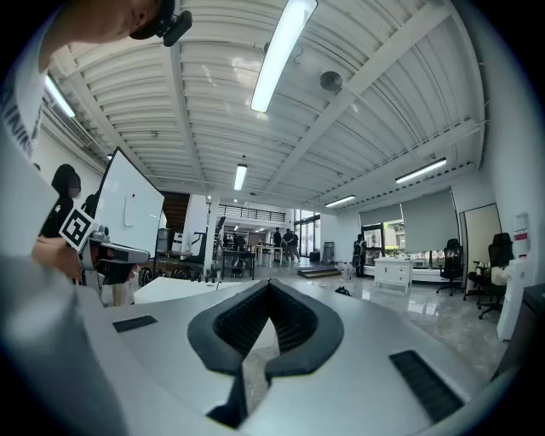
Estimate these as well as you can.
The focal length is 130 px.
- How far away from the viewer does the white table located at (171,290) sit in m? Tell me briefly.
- Maybe 1.15 m.
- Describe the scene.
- A wide-angle view shows a bright indoor workspace with a white ribbed ceiling, strip lights and a shiny grey floor. Dark gripper jaws are in the foreground, with a large whiteboard on the left and black office chairs on the right. Several people stand in the background, and someone is close to the camera on the left.
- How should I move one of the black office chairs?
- Hold it by the backrest and push it slowly across the floor, keeping clear of people and furniture.
